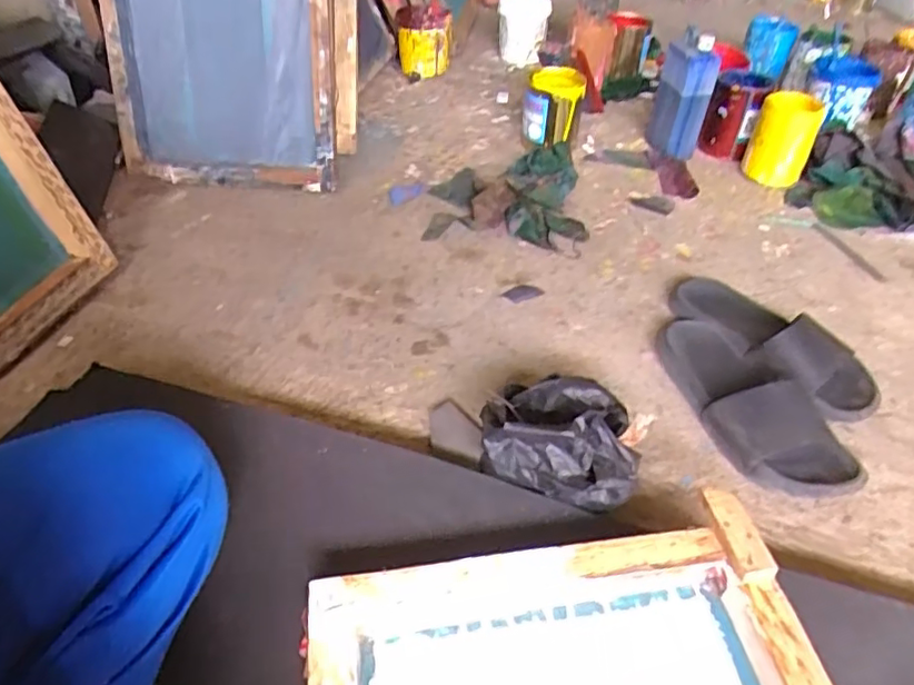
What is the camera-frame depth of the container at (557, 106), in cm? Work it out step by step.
Opposite edges: (552, 65), (552, 145)
Physical size parallel to the image plane ~ 14.8 cm
Size in pixels = 145 - 65 = 80 px
Focal length ~ 670 px
Distance = focal length * physical size / size in pixels = 670 * 14.8 / 80 = 124.0 cm
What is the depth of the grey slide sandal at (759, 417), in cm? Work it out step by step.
Opposite edges: (687, 319), (819, 495)
Physical size parallel to the image plane ~ 25.1 cm
Size in pixels = sqrt((819 - 687)**2 + (495 - 319)**2) = 220 px
Distance = focal length * physical size / size in pixels = 670 * 25.1 / 220 = 76.4 cm
